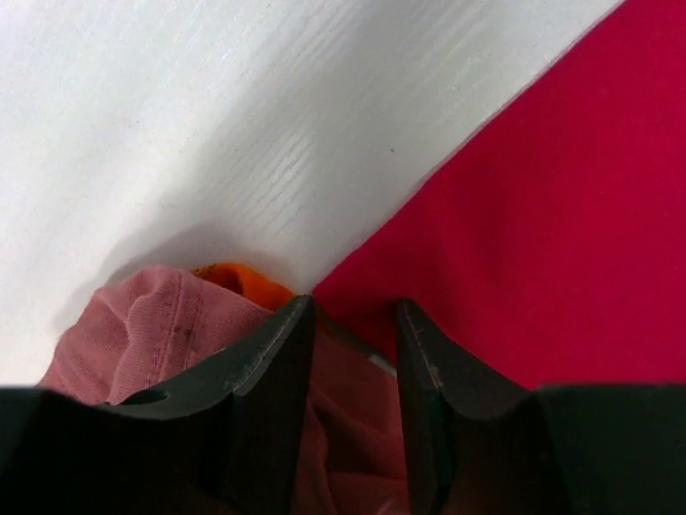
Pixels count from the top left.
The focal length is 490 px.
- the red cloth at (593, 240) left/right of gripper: right
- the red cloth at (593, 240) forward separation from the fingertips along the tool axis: 0.009 m
